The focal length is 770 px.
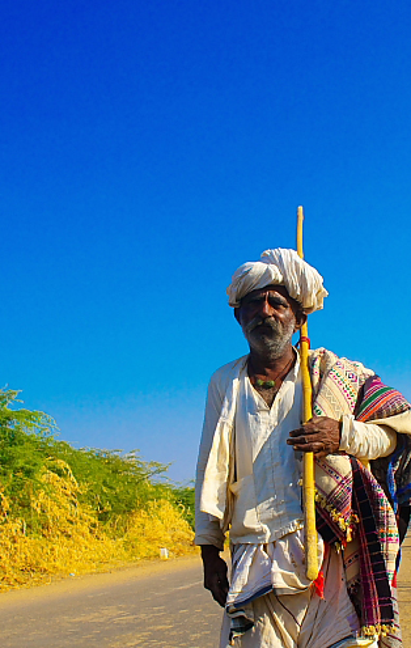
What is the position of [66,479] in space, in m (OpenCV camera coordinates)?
(-3.21, 3.60, 17.63)

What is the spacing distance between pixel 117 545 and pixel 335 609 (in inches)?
698

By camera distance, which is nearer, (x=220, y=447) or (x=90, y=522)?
(x=220, y=447)

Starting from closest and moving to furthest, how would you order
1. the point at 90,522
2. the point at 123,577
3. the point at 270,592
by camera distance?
the point at 270,592, the point at 123,577, the point at 90,522

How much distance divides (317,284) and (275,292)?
0.22 meters

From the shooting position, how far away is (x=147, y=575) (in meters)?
14.7

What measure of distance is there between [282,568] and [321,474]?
0.41m

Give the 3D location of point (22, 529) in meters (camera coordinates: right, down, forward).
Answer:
(-3.63, 4.09, 15.14)

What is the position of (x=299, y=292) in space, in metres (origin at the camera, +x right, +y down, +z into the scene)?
(0.41, -0.13, 3.35)

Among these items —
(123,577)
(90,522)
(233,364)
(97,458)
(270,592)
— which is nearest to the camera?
(270,592)

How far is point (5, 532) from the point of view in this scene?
1459 centimetres

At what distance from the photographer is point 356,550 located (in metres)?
3.06

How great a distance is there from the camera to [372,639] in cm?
288

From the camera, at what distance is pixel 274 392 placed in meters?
3.30

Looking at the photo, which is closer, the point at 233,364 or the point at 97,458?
the point at 233,364

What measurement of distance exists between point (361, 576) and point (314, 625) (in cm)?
27

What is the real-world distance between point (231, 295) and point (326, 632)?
148cm

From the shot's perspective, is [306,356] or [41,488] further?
[41,488]

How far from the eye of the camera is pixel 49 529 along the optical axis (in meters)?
16.4

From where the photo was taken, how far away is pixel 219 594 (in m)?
3.16

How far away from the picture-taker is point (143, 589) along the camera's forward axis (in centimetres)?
1191

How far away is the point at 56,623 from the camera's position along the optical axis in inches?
342

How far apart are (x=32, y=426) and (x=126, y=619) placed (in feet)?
26.2
